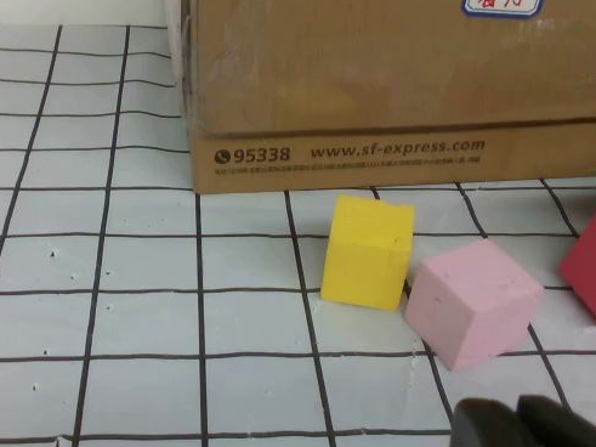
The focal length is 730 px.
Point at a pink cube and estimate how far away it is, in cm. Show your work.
Location: (472, 303)
Edge pixels: (432, 256), (513, 348)
Apparent size = sqrt((513 - 432)^2 + (348 - 256)^2) = 123 px
Physical size: about 5.4 cm
Depth = focal length * physical size / apparent size = 730 * 5.4 / 123 = 32.0 cm
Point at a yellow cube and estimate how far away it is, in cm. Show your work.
Location: (367, 253)
Edge pixels: (360, 305), (378, 199)
Apparent size = sqrt((378 - 360)^2 + (305 - 199)^2) = 108 px
Physical size: about 5.0 cm
Depth = focal length * physical size / apparent size = 730 * 5.0 / 108 = 33.8 cm
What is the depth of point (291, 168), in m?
0.39
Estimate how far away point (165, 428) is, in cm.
28.5
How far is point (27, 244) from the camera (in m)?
0.37
